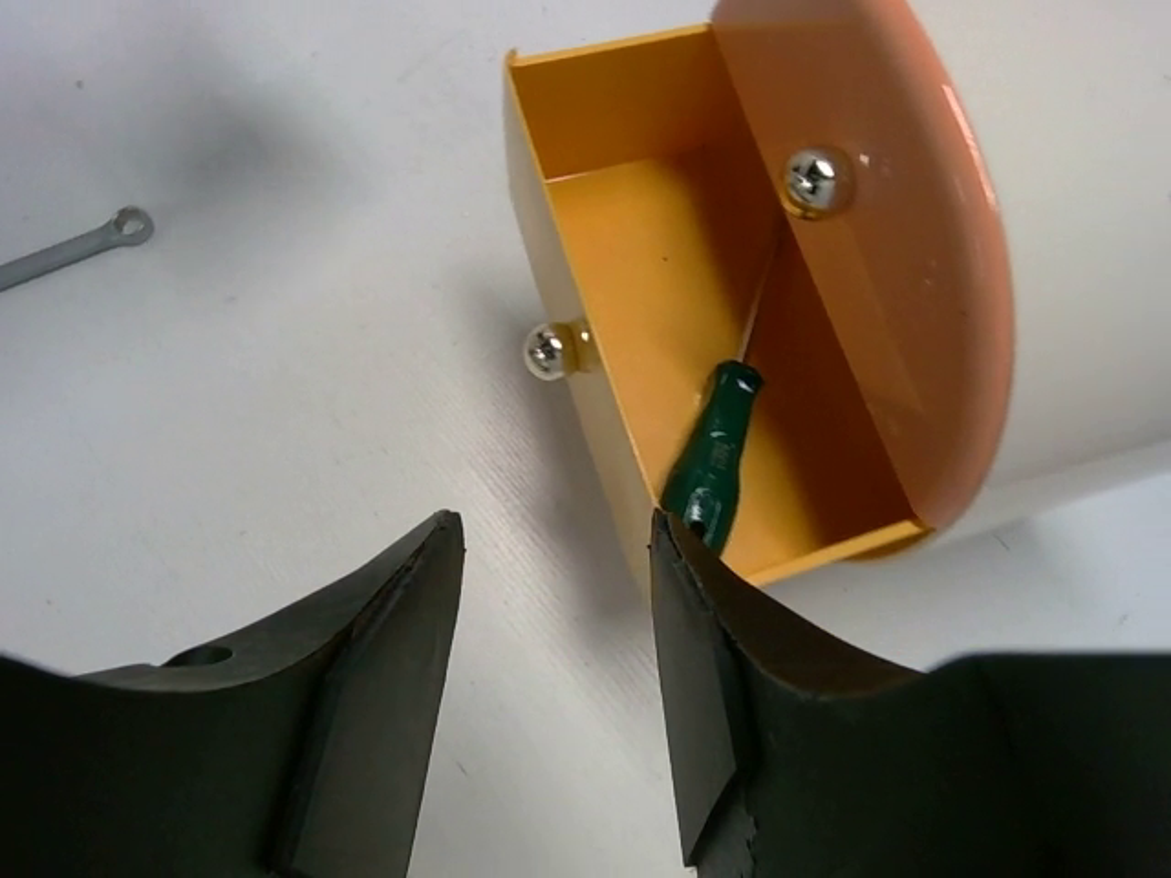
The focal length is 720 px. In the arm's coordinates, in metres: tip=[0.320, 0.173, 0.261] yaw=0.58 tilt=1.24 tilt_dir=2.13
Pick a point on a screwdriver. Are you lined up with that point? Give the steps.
Screwdriver: at (701, 492)
Spot straight below the gripper: (543, 640)
Offset right in the picture ≈ 0.057 m
Offset up in the picture ≈ 0.044 m
Picture right, in the arm's axes = (cos(yaw), sin(yaw)) = (cos(0.58), sin(0.58)) = (0.836, 0.548)
Picture up, in the arm's axes = (-sin(yaw), cos(yaw)) = (-0.548, 0.836)
Move = offset right * picture right + offset up * picture up = 0.057 * (0.836, 0.548) + 0.044 * (-0.548, 0.836) = (0.024, 0.068) m
New position = tip + move = (0.320, 0.173) + (0.024, 0.068) = (0.344, 0.241) m
Distance to move = sqrt(0.024^2 + 0.068^2) = 0.072 m
Lined up (within 0.02 m)? 0.072 >= 0.02, so no
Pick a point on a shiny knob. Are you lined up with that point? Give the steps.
Shiny knob: at (818, 174)
Spot straight below the gripper: (543, 640)
Offset right in the picture ≈ 0.080 m
Offset up in the picture ≈ 0.122 m
Picture right, in the arm's axes = (cos(yaw), sin(yaw)) = (cos(0.58), sin(0.58)) = (0.836, 0.548)
Picture up, in the arm's axes = (-sin(yaw), cos(yaw)) = (-0.548, 0.836)
Move = offset right * picture right + offset up * picture up = 0.080 * (0.836, 0.548) + 0.122 * (-0.548, 0.836) = (0.000, 0.146) m
New position = tip + move = (0.320, 0.173) + (0.000, 0.146) = (0.320, 0.319) m
Distance to move = sqrt(0.000^2 + 0.146^2) = 0.146 m
Lined up (within 0.02 m)? 0.146 >= 0.02, so no
